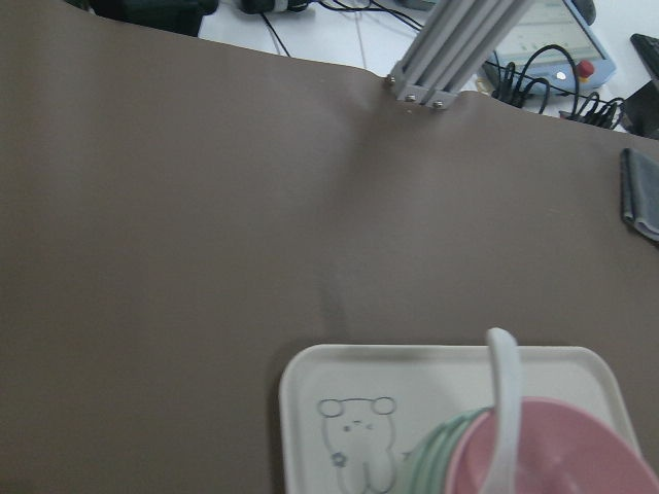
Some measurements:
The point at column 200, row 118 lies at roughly 40.5 cm from the camera.
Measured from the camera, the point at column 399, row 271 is 39.7 cm away.
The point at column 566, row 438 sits 31.5 cm from the camera.
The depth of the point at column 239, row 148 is 40.4 cm.
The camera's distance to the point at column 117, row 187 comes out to 35.8 cm.
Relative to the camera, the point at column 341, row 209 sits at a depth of 40.7 cm.
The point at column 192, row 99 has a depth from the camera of 41.1 cm.
